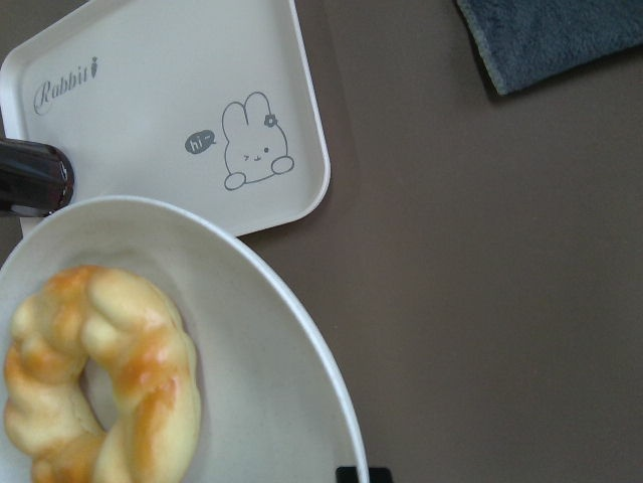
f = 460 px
The spot at pixel 578,100 lies at roughly 25.9 cm from the camera.
The extra depth of the spot at pixel 394,433 over the spot at pixel 76,460 is 12.6 cm.
Measured point to point, the spot at pixel 21,340 and the spot at pixel 76,460 are 5.4 cm apart.
The distance between the lens and the spot at pixel 21,340 is 19.2 cm.
Of the spot at pixel 559,448 and the spot at pixel 174,445, the camera is closer to the spot at pixel 174,445.
In camera coordinates, the spot at pixel 19,379 has a depth of 19.4 cm.
